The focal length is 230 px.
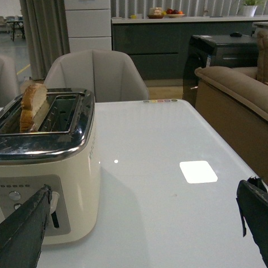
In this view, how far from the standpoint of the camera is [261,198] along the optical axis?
8.9 cm

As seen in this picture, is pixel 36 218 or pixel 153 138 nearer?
pixel 36 218

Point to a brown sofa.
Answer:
(252, 100)

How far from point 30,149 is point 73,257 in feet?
0.637

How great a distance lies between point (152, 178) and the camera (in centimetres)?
50.4

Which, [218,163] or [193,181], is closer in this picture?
[193,181]

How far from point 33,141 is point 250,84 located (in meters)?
1.324

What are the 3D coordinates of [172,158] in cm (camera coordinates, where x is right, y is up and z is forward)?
(9.7, -6.1, 57.6)

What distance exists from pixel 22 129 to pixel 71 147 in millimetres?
101

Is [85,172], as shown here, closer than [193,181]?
Yes

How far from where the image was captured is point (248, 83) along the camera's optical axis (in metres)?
1.330

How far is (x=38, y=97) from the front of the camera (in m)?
0.339

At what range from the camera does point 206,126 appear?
28.50 inches

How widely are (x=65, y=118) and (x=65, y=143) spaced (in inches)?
6.81

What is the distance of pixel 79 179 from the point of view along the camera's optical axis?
282mm

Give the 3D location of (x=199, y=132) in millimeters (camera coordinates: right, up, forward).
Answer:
(198, 6, 698)

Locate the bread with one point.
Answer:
(33, 105)

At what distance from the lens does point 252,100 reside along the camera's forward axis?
3.965ft

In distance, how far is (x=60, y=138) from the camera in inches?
10.73
